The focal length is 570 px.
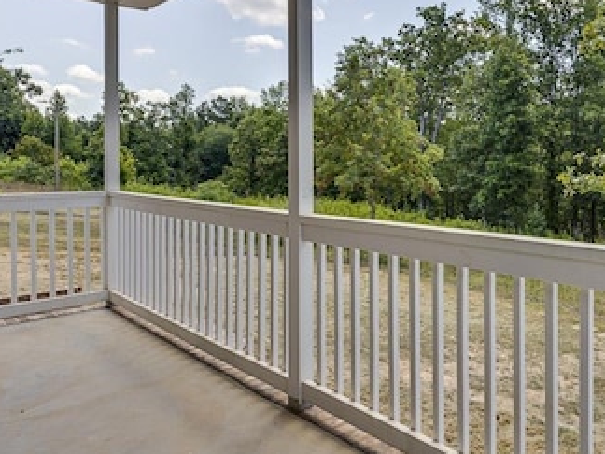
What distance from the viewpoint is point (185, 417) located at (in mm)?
2865

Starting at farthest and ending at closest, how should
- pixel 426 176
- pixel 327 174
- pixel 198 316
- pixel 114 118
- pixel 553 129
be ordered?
pixel 114 118, pixel 198 316, pixel 327 174, pixel 426 176, pixel 553 129

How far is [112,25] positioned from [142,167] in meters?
1.15

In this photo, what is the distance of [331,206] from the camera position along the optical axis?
295 centimetres

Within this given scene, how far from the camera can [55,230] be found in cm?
475

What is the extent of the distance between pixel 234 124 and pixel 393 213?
6.70 feet

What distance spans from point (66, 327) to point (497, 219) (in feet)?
10.9

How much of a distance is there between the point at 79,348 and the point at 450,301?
234 cm

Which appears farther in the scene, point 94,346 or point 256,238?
point 94,346

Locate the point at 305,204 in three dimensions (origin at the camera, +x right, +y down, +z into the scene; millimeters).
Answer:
(28, -114, 2784)

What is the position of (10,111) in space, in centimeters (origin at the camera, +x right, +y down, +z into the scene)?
(-238, -99, 523)

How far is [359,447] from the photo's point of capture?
96.4 inches

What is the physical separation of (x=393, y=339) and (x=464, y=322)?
1.40ft

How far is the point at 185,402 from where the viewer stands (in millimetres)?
3036

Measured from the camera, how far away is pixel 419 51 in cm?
266

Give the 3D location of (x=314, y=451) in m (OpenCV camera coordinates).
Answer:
(0.07, 0.92, 2.46)

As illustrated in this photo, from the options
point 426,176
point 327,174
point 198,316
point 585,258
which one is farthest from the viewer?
point 198,316

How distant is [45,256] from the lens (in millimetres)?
5366

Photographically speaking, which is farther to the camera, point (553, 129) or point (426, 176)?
point (426, 176)

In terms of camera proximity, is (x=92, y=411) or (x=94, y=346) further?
(x=94, y=346)

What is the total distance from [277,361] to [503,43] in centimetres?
192

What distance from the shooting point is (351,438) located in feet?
8.31

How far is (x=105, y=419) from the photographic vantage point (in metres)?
2.91
